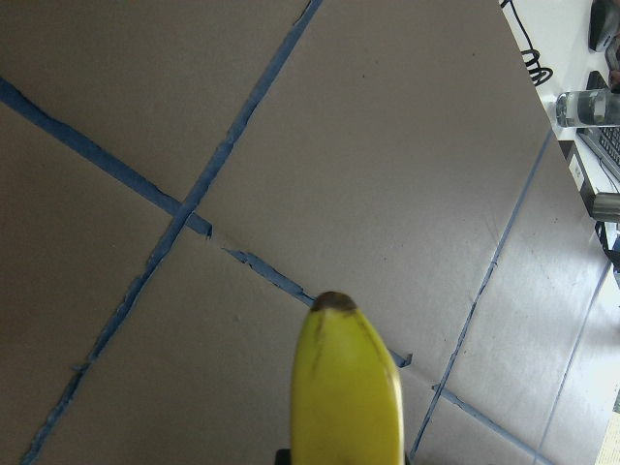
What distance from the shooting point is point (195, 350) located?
31.5 cm

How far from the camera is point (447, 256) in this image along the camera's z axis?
50.8 centimetres

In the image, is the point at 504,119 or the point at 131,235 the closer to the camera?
the point at 131,235

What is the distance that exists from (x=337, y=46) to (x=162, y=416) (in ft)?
1.001

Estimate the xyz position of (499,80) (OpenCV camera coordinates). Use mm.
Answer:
(223, -182, 531)

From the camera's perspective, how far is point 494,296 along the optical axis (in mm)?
596

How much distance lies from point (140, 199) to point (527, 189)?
528 millimetres

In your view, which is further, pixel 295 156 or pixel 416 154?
pixel 416 154

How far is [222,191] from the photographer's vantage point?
31.2 cm

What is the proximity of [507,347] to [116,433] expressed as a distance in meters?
0.538

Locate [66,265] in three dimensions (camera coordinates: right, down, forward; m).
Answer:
(-0.138, 0.017, 0.254)

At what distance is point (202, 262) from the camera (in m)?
0.310

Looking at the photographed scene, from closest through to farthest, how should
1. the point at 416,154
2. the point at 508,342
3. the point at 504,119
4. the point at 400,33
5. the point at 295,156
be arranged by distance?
the point at 295,156 → the point at 400,33 → the point at 416,154 → the point at 504,119 → the point at 508,342

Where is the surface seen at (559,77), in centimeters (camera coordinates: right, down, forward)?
(47.0, -29.7, 84.8)

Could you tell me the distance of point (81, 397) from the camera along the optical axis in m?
0.269

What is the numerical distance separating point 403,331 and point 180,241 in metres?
0.272

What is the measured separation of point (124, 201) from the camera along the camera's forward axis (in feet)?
0.886

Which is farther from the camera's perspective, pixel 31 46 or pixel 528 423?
pixel 528 423

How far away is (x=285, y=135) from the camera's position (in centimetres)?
34.0

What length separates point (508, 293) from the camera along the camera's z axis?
620 millimetres

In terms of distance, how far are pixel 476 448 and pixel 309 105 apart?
53.1 cm

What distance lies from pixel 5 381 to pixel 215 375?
0.131 m

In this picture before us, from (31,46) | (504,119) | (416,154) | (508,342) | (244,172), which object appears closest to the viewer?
(31,46)
